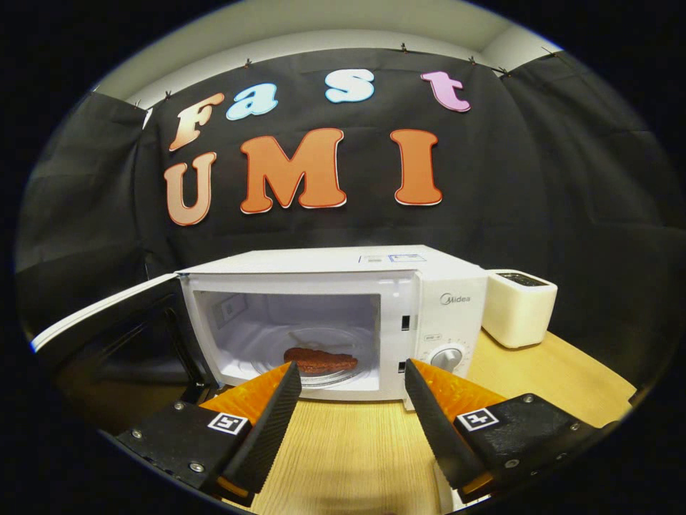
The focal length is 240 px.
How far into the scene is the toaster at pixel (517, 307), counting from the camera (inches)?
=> 13.3 inches.
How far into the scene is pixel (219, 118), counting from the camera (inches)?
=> 24.2 inches.
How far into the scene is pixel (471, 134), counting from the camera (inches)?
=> 23.6 inches.
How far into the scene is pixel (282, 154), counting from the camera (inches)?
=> 25.4 inches.
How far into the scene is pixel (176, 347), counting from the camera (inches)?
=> 8.8 inches.
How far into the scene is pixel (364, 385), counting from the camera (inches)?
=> 11.2 inches.
